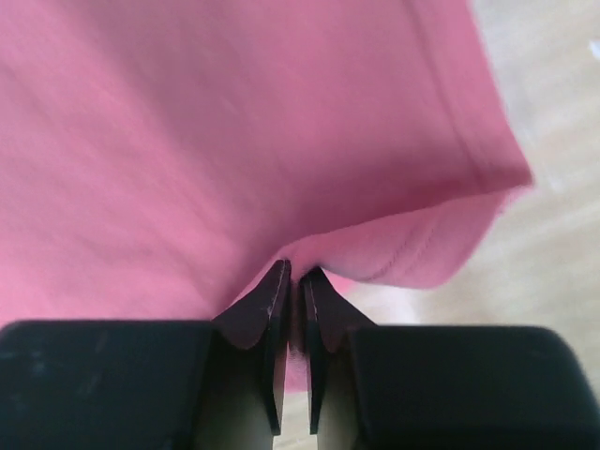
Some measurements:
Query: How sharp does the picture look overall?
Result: Soft and rather blurry
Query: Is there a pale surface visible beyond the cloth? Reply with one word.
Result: Yes
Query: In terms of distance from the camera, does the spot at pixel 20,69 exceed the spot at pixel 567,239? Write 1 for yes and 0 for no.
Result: 0
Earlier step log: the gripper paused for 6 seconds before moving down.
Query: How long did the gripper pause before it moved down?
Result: It paused for 6 seconds.
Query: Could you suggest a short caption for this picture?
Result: Gripper pinching pink fabric
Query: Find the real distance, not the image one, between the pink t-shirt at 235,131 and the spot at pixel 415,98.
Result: distance from the pink t-shirt at 235,131 to the spot at pixel 415,98 is roughly 3.0 inches
